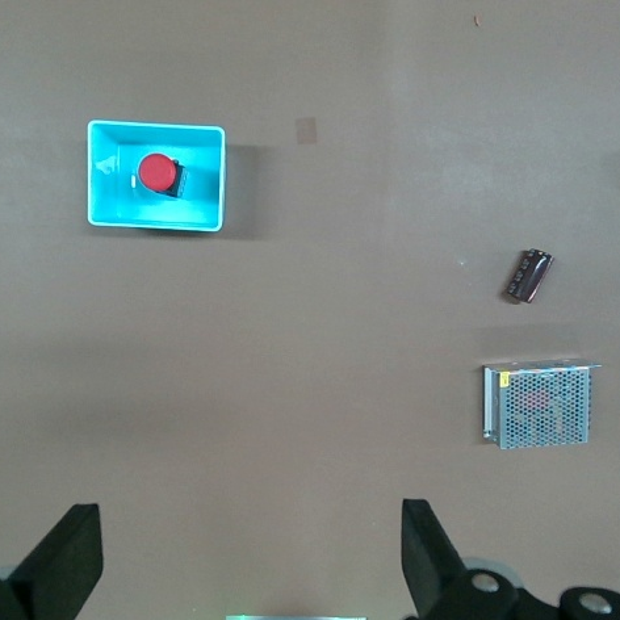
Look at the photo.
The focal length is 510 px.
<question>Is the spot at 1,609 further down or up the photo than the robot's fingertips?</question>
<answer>down</answer>
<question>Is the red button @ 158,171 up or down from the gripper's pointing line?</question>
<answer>up</answer>
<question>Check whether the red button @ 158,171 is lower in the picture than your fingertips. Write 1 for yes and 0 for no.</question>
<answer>0</answer>
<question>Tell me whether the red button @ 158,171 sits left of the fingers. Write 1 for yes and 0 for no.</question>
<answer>1</answer>
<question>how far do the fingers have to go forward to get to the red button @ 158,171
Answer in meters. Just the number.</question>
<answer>0.376</answer>
